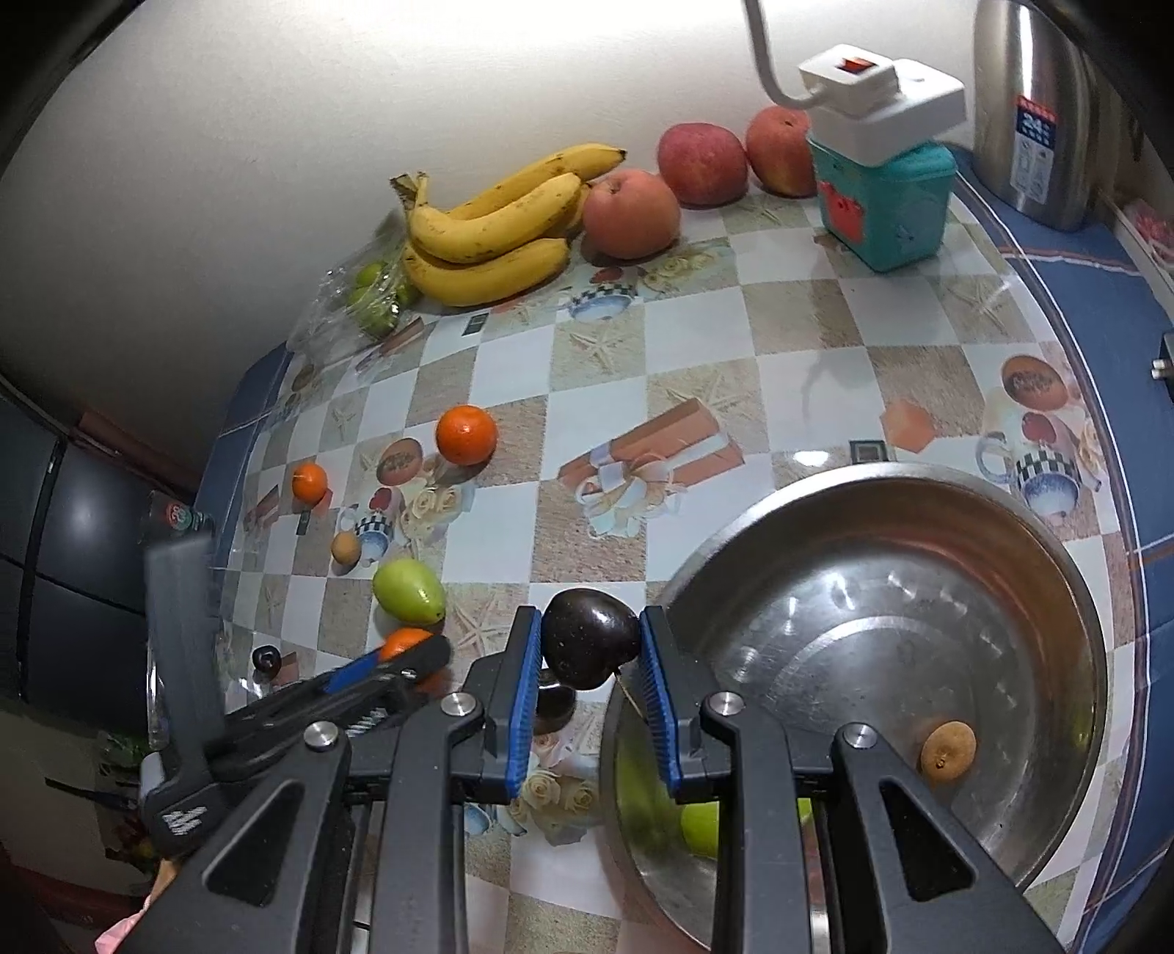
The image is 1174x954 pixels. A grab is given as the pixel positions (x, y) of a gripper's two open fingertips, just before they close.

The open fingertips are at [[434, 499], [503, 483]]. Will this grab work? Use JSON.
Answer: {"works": false, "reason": "misses"}

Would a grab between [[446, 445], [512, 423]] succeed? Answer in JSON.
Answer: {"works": true}

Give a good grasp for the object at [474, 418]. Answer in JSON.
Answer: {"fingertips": [[449, 481], [505, 407]]}

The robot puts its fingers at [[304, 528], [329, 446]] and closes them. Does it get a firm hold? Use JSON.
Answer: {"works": true}

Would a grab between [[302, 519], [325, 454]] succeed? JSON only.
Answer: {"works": true}

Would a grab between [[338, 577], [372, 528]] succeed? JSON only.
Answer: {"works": true}

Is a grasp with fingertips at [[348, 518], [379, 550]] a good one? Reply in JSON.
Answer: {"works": false, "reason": "slips"}

